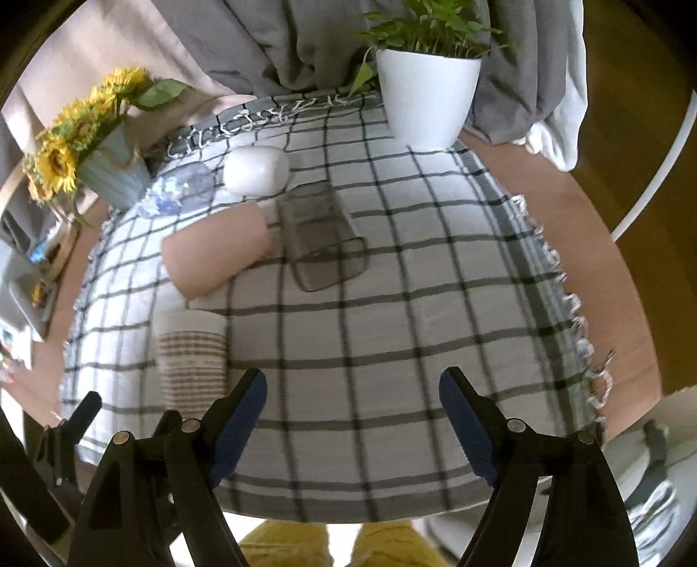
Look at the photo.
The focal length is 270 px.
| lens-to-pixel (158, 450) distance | 5.9 centimetres |
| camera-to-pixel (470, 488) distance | 16.0 centimetres |
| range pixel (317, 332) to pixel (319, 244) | 7.6 centimetres |
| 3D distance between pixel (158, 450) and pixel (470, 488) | 21.3 centimetres |
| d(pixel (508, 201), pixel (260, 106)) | 45.5 centimetres |
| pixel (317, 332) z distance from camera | 23.1 centimetres |
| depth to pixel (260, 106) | 39.1 centimetres |
